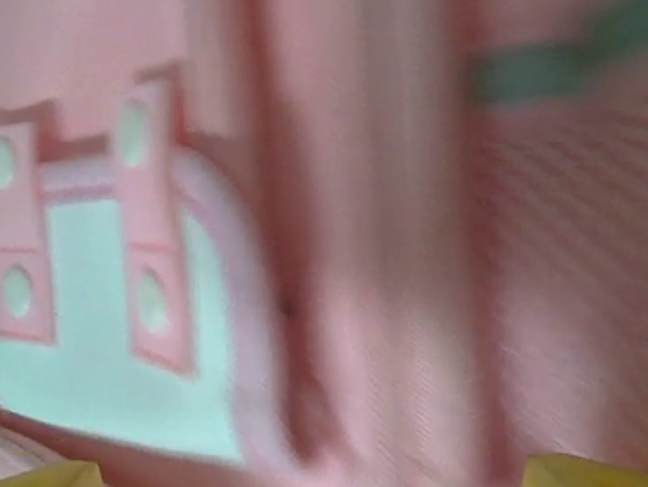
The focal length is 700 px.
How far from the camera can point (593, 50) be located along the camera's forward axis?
9.4 centimetres

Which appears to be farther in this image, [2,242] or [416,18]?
[2,242]

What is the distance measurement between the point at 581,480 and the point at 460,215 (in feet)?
0.138

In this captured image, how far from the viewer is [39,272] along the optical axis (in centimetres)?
17.0

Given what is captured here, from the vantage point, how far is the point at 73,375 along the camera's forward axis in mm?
162

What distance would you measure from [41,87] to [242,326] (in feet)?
0.268

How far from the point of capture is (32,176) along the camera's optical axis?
16.8 centimetres

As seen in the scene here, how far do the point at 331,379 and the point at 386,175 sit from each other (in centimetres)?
3.6

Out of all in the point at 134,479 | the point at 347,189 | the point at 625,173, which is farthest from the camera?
the point at 134,479

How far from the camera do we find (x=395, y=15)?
11.0cm

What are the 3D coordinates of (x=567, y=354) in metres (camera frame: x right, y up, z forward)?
(0.035, -0.016, 0.101)

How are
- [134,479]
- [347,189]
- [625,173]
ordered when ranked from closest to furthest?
[625,173]
[347,189]
[134,479]

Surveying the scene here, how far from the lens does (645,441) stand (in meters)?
0.094

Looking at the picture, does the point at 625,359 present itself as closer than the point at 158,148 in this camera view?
Yes

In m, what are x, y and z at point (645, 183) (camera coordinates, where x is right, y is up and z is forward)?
(0.041, 0.008, 0.090)

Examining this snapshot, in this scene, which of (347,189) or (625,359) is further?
(347,189)

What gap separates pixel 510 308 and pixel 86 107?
0.099m

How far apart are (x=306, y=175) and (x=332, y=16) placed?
0.087 feet

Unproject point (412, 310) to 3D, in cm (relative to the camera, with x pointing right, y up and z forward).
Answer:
(1.4, -1.1, 11.2)

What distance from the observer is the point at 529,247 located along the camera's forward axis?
0.341 ft

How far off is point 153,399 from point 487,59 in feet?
0.302

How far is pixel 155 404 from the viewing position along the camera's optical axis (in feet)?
0.469

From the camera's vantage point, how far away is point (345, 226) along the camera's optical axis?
0.116m
